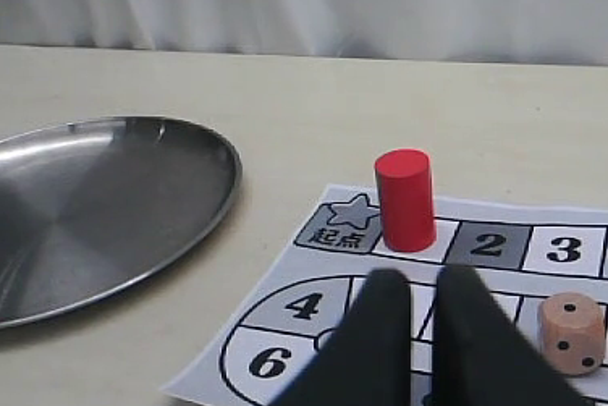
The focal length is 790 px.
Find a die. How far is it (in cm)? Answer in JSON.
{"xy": [574, 332], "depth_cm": 37.9}
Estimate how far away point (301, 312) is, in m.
0.45
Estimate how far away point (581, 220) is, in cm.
50.1
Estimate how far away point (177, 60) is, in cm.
83.4
